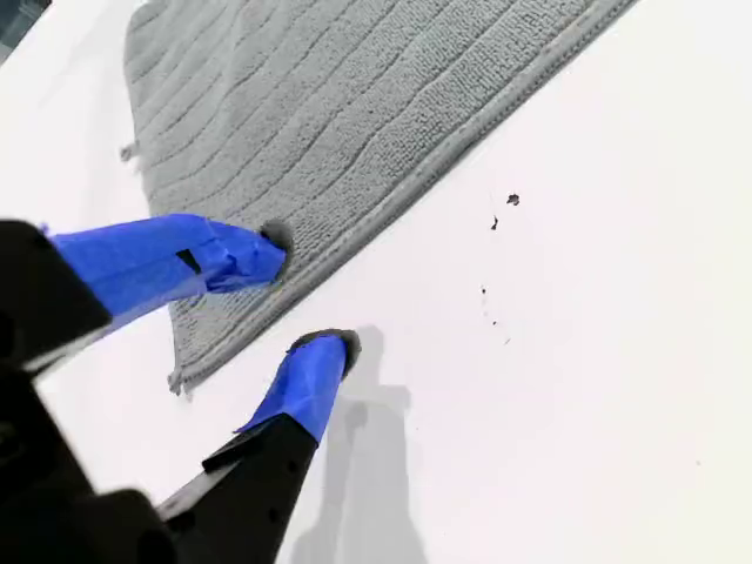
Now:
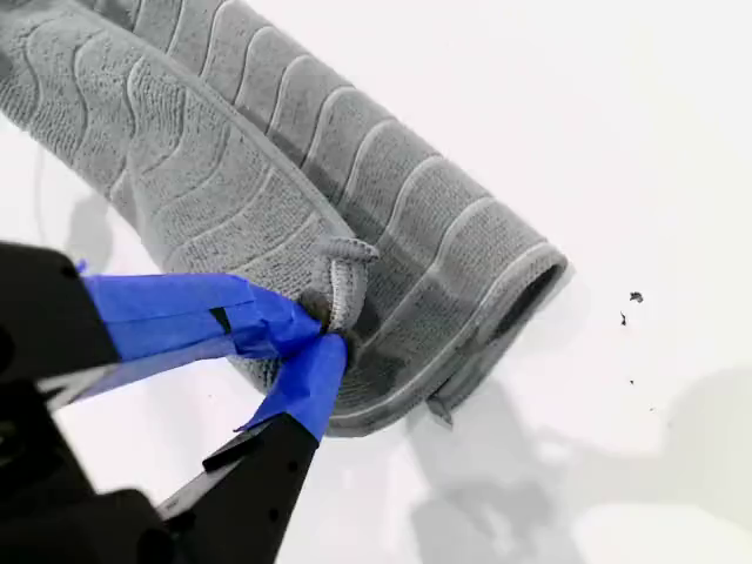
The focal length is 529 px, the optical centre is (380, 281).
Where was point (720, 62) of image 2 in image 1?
out of view
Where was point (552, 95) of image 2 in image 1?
out of view
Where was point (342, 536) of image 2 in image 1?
[146, 441]
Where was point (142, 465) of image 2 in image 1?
hidden
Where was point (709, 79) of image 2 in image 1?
out of view
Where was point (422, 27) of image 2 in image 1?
out of view
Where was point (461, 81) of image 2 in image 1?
out of view
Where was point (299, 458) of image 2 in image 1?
on the gripper
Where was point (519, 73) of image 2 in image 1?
out of view
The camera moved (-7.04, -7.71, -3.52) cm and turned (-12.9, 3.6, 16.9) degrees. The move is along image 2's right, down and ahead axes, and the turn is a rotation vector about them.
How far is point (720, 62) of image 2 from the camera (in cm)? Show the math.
In image 1: out of view, so can't triangulate
Estimated depth ≈ 15.6 cm
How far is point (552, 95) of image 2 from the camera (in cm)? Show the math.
In image 1: out of view, so can't triangulate
Estimated depth ≈ 18.3 cm
